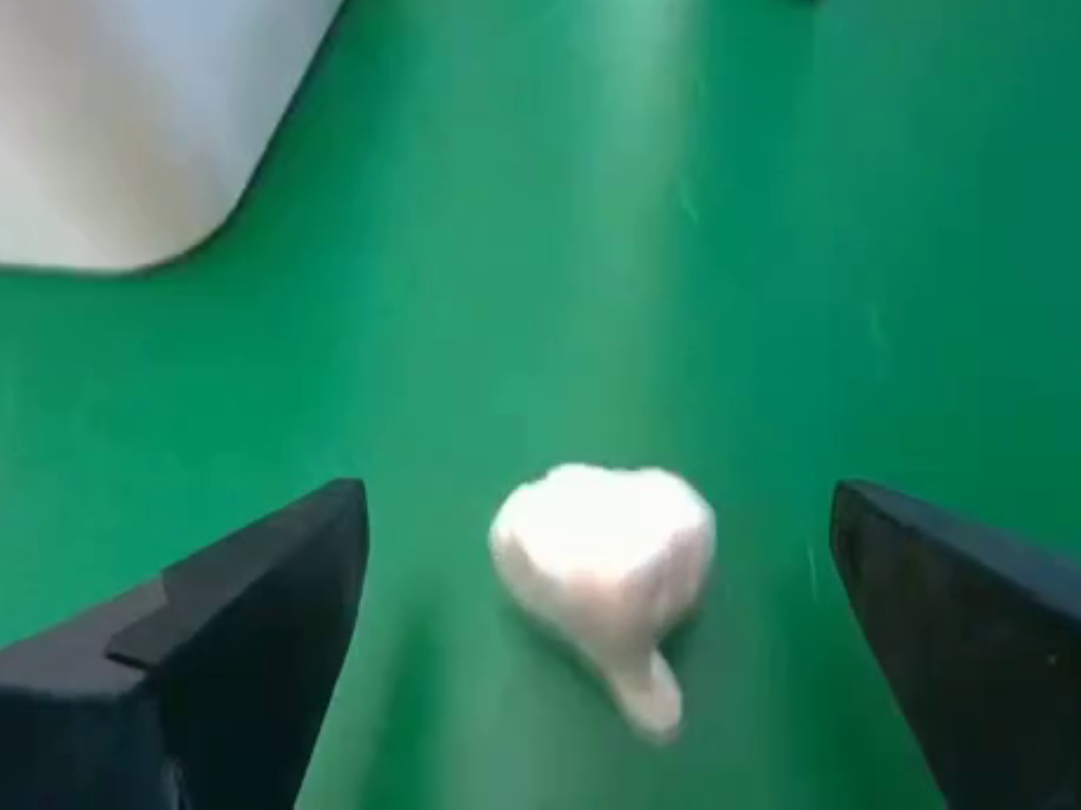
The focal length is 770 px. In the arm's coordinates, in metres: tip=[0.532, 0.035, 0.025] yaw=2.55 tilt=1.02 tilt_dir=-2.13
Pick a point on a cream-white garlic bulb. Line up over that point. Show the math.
Cream-white garlic bulb: at (604, 568)
Where the gripper would land: (604, 528)
Gap right in the image ≈ 0.000 m
Gap up in the image ≈ -0.009 m
Image right, in the arm's axes = (cos(yaw), sin(yaw)) = (cos(2.55), sin(2.55)) = (-0.830, 0.558)
Image up, in the arm's axes = (-sin(yaw), cos(yaw)) = (-0.558, -0.830)
Move = gap right × image right + gap up × image up = 0.000 × (-0.830, 0.558) + (-0.009) × (-0.558, -0.830) = (0.005, 0.007) m
Target = tip + move = (0.532, 0.035) + (0.005, 0.007) = (0.537, 0.042) m
Length of the move = √(0.005² + 0.007²) = 0.009 m
Lined up to begin with (within 0.02 m)? 0.009 < 0.02, so yes
